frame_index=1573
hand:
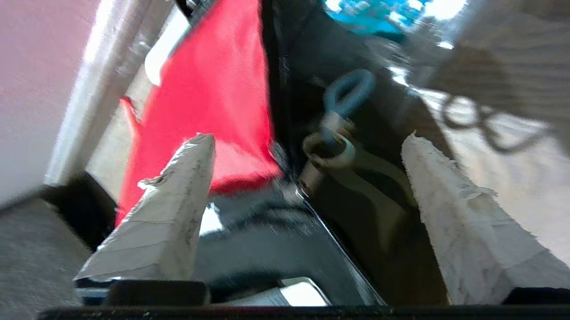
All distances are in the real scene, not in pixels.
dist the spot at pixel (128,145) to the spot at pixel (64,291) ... 0.298 metres.
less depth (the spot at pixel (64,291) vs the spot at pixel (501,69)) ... The spot at pixel (501,69).
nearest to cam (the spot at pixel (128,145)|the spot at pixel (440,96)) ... The spot at pixel (440,96).
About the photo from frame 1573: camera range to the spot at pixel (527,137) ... 0.229 metres.
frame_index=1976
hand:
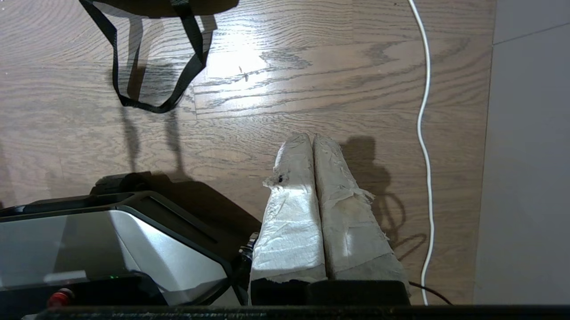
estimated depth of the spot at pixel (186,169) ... 0.616 metres.
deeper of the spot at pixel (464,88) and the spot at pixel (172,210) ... The spot at pixel (464,88).
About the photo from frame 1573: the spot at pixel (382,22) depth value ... 0.228 metres.
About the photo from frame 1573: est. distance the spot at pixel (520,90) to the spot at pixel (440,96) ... 0.054 metres.
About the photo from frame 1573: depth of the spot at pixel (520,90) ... 0.217 metres.
